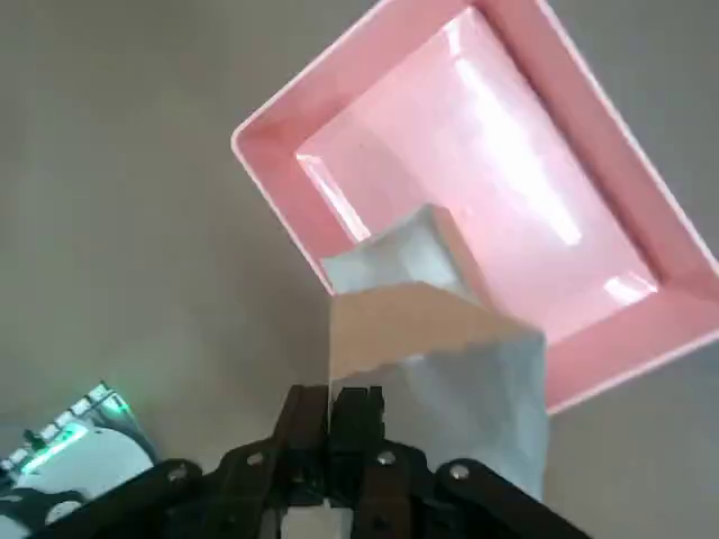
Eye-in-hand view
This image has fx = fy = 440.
Tell me how far into the scene the pink tray at (512,135) sits, measured from the camera.
1. 388 millimetres
2. 193 millimetres
3. 96 millimetres
Answer: 1. 388 millimetres
I'd like the distance from the camera to point (597,190).
1. 3971 millimetres
2. 379 millimetres
3. 829 millimetres
4. 1814 millimetres
Answer: 2. 379 millimetres
Which one's nearer, point (485,270) or point (10,295)?
1. point (10,295)
2. point (485,270)
Answer: 2. point (485,270)
How far back from the lens is point (53,165)?
1. 1000 millimetres
2. 527 millimetres
Answer: 2. 527 millimetres
the depth at point (164,359)?
1. 764 millimetres
2. 535 millimetres
3. 1556 millimetres
4. 1090 millimetres
Answer: 2. 535 millimetres
Find the distance between point (303,102) and the camera.
1. 657 millimetres
2. 367 millimetres
Answer: 2. 367 millimetres
What's the length of the vector from the pink tray at (512,135) to point (303,102)?
1. 187 millimetres
2. 402 millimetres
3. 863 millimetres
4. 87 millimetres
Answer: 1. 187 millimetres
Tell me how far into the scene point (170,163) sits, measured from the camera.
1. 484 millimetres
2. 833 millimetres
Answer: 1. 484 millimetres
